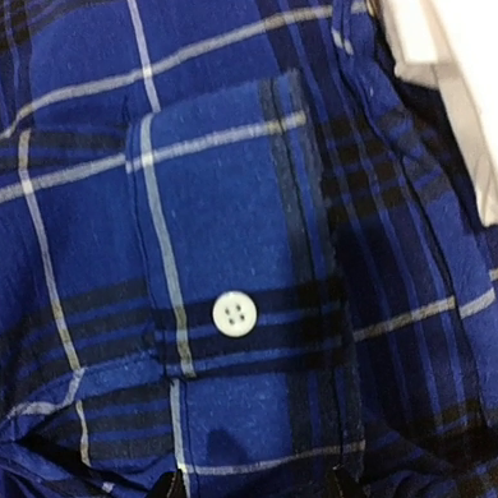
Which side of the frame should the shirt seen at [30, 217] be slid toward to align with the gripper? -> right
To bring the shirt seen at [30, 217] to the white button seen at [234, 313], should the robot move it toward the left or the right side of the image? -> right
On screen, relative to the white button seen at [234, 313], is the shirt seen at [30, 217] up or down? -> up
